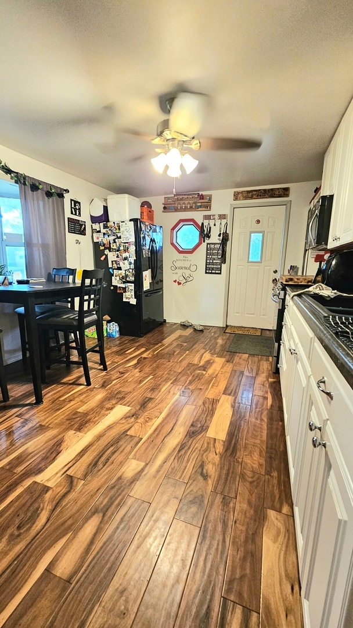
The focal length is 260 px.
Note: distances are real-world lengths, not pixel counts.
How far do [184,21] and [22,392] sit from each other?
104 inches

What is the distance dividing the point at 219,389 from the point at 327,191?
2.11 meters

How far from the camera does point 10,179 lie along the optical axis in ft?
8.67

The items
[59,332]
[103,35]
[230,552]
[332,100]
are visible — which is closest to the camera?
[230,552]

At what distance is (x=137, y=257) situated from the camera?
3.54 m

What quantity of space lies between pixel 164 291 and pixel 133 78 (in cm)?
324

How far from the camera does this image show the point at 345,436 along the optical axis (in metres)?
0.56

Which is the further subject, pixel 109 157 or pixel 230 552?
pixel 109 157

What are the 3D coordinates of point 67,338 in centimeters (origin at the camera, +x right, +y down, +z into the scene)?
(-106, 24, 249)

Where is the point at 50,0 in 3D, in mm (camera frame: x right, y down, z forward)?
(-558, -1390, 1141)

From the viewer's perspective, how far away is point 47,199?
3.05 m

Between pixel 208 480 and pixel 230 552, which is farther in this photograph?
pixel 208 480

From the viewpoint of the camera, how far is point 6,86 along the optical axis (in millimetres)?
1678

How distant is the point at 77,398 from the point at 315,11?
106 inches

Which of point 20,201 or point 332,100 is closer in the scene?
point 332,100

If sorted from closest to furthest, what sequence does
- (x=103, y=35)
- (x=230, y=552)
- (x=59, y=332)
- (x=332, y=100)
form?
(x=230, y=552) < (x=103, y=35) < (x=332, y=100) < (x=59, y=332)

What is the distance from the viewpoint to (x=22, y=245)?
284 centimetres

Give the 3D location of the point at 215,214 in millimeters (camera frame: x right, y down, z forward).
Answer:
(626, -1590, 4105)

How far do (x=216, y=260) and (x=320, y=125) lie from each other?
229 centimetres

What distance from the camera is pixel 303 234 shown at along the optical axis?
373cm

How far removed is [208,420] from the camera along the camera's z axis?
6.04ft

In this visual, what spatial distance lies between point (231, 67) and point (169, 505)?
2.37 meters

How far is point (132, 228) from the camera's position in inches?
137
